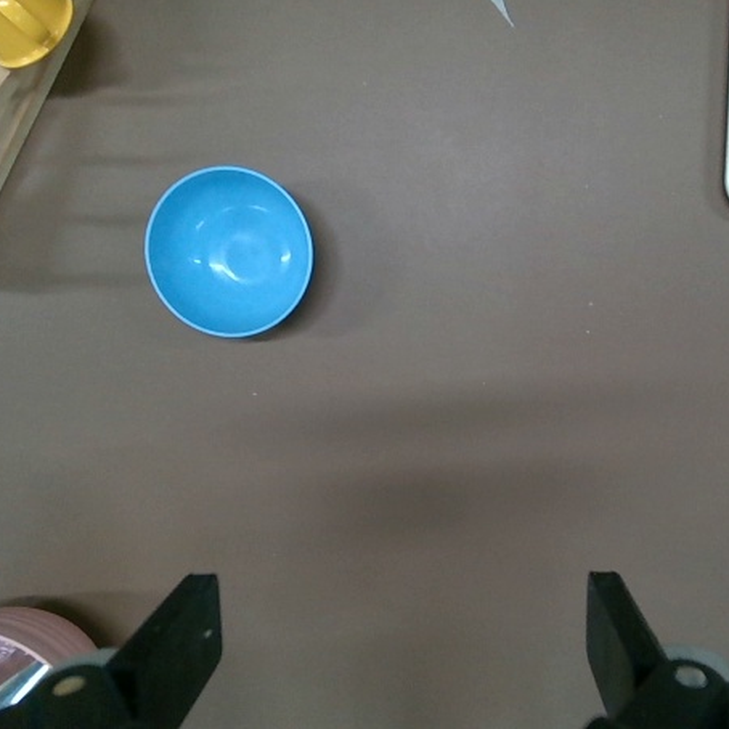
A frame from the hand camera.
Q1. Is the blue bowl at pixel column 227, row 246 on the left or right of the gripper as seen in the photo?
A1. Left.

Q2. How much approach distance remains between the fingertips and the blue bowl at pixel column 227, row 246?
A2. 38.1 cm.

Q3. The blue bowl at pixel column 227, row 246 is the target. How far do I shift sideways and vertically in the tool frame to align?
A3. 17.8 cm to the left, then 11.9 cm up.

